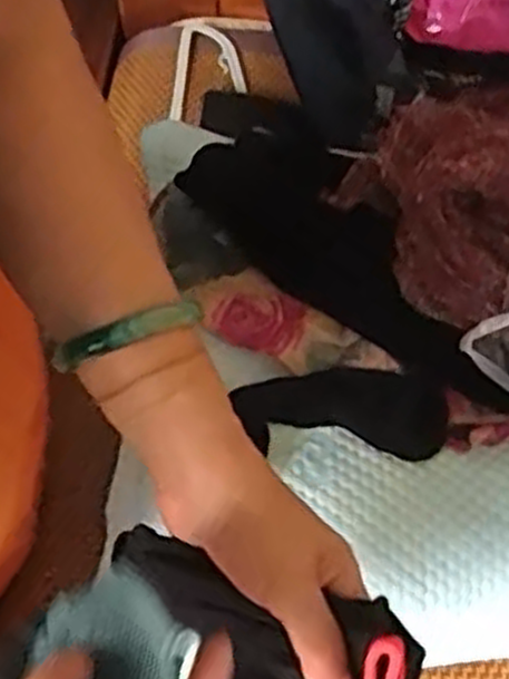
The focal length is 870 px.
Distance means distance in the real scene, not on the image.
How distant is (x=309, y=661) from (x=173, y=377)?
0.132m

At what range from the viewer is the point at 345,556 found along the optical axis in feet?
1.371

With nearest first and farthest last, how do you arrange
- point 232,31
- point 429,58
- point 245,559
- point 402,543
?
point 245,559
point 402,543
point 429,58
point 232,31

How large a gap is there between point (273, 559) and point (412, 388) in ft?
0.977

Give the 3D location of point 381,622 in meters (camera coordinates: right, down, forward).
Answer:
(0.056, 0.121, 0.398)

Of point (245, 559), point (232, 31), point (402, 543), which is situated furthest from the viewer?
point (232, 31)

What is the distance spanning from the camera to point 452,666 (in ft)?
2.335

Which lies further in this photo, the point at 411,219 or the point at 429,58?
the point at 429,58

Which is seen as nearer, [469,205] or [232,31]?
[469,205]

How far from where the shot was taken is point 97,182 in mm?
381

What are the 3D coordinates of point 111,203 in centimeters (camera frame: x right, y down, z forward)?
(-6.2, -6.0, 38.4)

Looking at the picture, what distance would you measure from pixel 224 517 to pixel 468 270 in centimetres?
31.0

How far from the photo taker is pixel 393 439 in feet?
2.164

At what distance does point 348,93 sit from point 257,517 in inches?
22.02

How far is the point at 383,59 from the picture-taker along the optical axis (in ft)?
2.536

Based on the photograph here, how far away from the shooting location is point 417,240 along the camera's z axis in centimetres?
64.0

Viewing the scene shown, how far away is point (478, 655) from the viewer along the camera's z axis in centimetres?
70.0

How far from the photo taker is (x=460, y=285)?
24.80 inches

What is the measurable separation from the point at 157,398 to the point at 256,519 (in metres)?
0.068

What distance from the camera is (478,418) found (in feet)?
2.164

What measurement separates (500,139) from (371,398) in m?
0.222

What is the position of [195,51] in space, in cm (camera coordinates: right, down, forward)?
(-7.4, -35.7, 105.7)

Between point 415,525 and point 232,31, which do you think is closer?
point 415,525
